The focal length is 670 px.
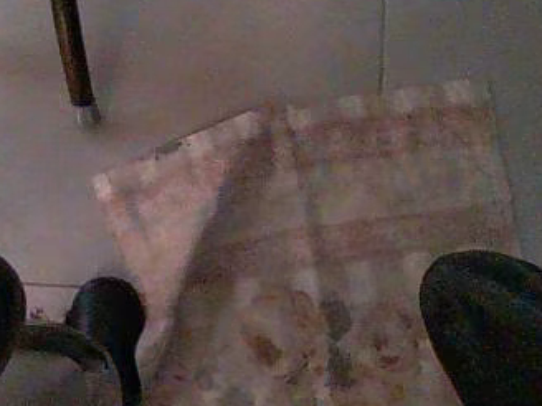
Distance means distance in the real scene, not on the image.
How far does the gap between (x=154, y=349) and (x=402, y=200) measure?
0.274 metres

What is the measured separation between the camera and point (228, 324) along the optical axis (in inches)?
24.73

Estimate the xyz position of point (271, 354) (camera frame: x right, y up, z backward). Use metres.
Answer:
(-0.001, -0.142, -0.631)

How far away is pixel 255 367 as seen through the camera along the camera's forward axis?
629mm

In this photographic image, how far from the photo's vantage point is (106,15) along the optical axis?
24.53 inches

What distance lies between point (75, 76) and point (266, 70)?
0.184 meters

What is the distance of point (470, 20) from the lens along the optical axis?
2.174 ft

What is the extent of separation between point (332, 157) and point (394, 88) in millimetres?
89

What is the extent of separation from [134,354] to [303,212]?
0.685ft

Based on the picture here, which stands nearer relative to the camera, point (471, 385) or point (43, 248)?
point (471, 385)

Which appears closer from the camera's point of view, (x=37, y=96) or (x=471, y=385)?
(x=471, y=385)

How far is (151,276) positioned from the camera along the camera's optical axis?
0.622 metres

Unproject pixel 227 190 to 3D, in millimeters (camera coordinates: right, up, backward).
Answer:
(-43, 12, -631)

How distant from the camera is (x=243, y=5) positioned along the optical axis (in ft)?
2.102

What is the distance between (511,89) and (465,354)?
0.615 metres

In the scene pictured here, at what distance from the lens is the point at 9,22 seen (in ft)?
2.001

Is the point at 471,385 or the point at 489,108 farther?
the point at 489,108

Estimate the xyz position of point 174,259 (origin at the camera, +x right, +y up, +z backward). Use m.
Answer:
(-0.093, -0.054, -0.624)

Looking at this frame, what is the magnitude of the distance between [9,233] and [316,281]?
296 mm

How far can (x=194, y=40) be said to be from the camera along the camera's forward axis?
0.633m

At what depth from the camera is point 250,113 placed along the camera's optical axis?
635mm
